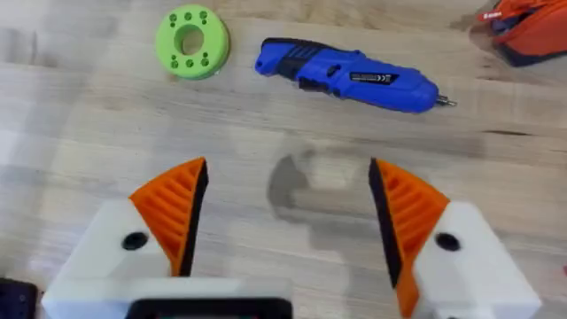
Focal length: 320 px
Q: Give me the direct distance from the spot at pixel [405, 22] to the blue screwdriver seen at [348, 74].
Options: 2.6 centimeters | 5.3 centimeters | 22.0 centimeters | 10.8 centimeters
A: 10.8 centimeters
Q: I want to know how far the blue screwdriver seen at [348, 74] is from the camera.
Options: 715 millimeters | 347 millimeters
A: 347 millimeters
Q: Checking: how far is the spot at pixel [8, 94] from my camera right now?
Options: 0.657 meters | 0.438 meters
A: 0.438 meters
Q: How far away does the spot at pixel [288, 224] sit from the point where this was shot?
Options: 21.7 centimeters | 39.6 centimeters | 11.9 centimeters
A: 39.6 centimeters
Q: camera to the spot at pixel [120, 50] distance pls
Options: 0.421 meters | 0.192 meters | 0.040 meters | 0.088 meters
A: 0.421 meters
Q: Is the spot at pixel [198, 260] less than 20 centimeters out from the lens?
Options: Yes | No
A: No
